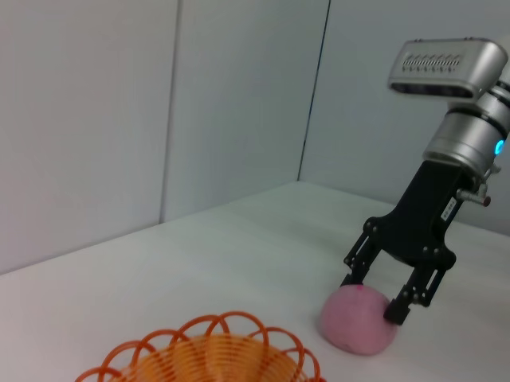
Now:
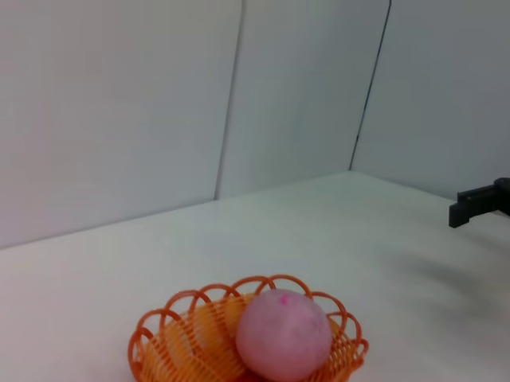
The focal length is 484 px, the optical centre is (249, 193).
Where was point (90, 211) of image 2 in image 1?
[19, 249]
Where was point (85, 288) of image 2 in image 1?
[15, 341]
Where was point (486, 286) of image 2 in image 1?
[439, 295]
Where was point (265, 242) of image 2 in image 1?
[215, 266]
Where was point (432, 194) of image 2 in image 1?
[379, 199]
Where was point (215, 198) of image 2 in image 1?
[160, 221]
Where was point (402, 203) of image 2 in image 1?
[350, 211]
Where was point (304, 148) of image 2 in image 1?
[251, 161]
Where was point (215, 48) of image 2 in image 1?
[150, 64]
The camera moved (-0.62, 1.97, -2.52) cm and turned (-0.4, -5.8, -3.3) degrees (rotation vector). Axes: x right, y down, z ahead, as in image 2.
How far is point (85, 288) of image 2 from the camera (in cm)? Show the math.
In image 1: (15, 341)
Lens distortion: small
Without the rotation = (15, 341) rotated by (0.4, 5.8, 3.3) degrees = (66, 319)
Shift in y = 319 - 288 = 31 px
Pixels from centre = 319 - 193 = 126 px
Depth = (focal length × move down - pixels from centre × move ahead) / shift = (484 × 1.97 - 126 × (-2.52)) / 31 = (953.48 - (-317.52)) / 31 = 1271 / 31 = 41.0 cm
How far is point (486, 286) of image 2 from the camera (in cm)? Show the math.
In image 1: (439, 295)
Lens distortion: small
Without the rotation = (439, 295) rotated by (0.4, 5.8, 3.3) degrees = (491, 309)
Shift in y = 309 - 286 = 23 px
Pixels from centre = 309 - 193 = 116 px
Depth = (focal length × move down - pixels from centre × move ahead) / shift = (484 × 1.97 - 116 × (-2.52)) / 23 = (953.48 - (-292.32)) / 23 = 1245.8 / 23 = 54.2 cm
